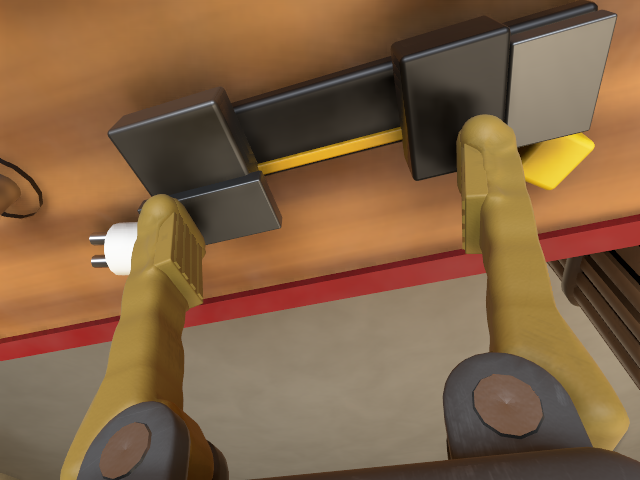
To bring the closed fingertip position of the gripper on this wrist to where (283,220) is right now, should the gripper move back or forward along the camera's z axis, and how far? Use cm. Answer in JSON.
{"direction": "forward", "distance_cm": 6.0}

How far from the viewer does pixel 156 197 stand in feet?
0.419

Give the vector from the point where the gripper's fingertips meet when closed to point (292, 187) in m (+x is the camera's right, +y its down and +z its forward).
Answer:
(-0.013, -0.007, 0.046)

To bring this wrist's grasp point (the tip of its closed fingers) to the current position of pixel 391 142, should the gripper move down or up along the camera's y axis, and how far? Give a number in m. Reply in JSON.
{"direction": "up", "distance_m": 0.023}

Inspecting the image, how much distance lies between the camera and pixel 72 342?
0.262 metres

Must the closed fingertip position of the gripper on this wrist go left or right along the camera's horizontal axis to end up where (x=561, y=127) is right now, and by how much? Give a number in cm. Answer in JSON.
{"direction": "right", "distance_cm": 8.8}

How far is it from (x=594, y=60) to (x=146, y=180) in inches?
6.46

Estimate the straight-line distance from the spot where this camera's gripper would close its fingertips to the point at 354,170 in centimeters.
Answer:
4.6

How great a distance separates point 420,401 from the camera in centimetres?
221.0

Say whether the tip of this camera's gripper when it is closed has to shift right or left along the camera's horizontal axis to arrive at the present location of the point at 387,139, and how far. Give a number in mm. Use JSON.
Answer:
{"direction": "right", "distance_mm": 29}

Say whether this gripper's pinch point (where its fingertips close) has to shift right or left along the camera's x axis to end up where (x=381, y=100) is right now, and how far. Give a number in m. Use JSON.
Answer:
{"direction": "right", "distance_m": 0.025}

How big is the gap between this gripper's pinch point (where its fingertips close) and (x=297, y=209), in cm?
5.6

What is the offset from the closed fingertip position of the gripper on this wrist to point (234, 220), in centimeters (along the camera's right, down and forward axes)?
(-3.5, 1.1, 1.6)

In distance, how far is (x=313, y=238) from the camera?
0.204 metres

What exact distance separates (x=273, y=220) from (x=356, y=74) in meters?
0.066

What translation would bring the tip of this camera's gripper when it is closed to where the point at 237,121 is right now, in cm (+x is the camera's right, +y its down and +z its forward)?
(-3.2, -2.8, 0.7)

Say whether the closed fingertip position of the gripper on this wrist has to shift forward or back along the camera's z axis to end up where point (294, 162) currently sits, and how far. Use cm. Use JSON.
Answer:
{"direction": "forward", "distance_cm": 2.0}

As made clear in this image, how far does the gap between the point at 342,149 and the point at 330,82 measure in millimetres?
27

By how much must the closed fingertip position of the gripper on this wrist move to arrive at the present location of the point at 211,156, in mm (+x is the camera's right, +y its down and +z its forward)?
(-41, -13, 3)

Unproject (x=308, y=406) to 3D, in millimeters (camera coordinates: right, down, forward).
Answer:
(-73, 1052, 2236)
